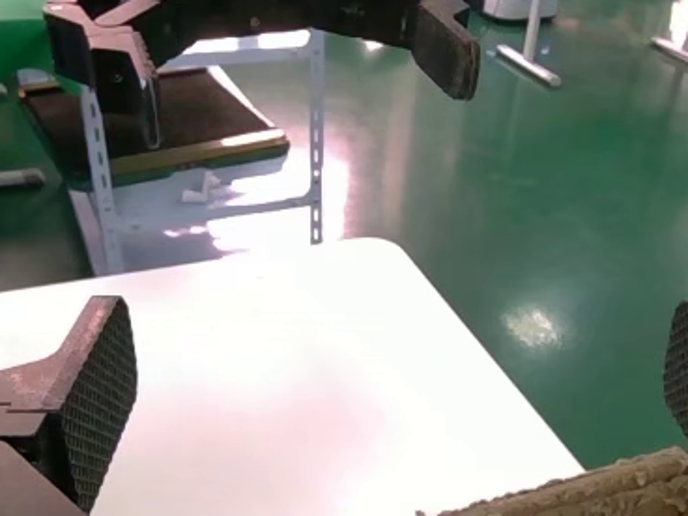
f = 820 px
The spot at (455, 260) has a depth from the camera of 2.48m.
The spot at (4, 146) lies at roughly 2.73m from the camera.
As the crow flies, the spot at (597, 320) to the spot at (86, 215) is 1.40m.
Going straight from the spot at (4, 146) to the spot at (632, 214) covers 2.14m.
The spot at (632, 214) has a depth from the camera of 2.80m.
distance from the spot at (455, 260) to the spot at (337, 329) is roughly 1.52m
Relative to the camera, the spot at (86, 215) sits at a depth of 2.08m.
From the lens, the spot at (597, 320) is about 2.25m away.
